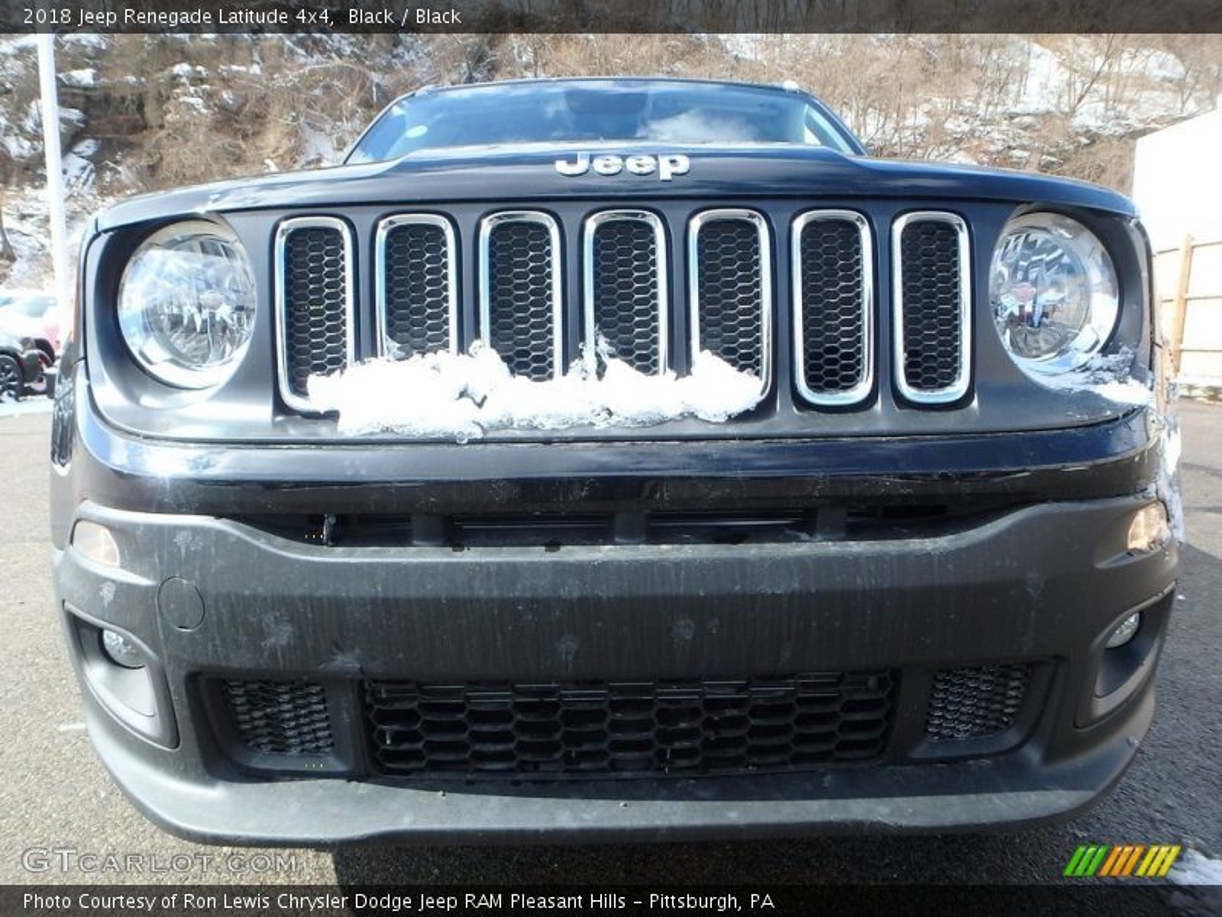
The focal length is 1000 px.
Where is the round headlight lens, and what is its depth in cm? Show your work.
Location: (188, 304)
Endpoints: (182, 387), (194, 222)
Apparent span = √((194 - 182)² + (387 - 222)²) = 165 px
Real span ≈ 25.0 cm
Depth = focal length · real span / apparent span = 1000 · 25.0 / 165 = 151.5 cm
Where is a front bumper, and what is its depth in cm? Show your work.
Location: (620, 635)
Endpoints: (86, 673), (1155, 657)
Apparent span = √((1155 - 86)² + (673 - 657)²) = 1069 px
Real span ≈ 148.4 cm
Depth = focal length · real span / apparent span = 1000 · 148.4 / 1069 = 138.8 cm
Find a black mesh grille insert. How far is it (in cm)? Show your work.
Location: (627, 723)
Endpoints: (370, 732), (888, 719)
Apparent span = √((888 - 370)² + (732 - 719)²) = 518 px
Real span ≈ 75.9 cm
Depth = focal length · real span / apparent span = 1000 · 75.9 / 518 = 146.5 cm
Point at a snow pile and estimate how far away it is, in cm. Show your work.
Location: (520, 398)
Endpoints: (312, 398), (761, 395)
Apparent span = √((761 - 312)² + (398 - 395)²) = 449 px
Real span ≈ 63.6 cm
Depth = focal length · real span / apparent span = 1000 · 63.6 / 449 = 141.6 cm
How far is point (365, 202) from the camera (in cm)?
143.9
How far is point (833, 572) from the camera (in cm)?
135.8
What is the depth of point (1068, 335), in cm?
156.2
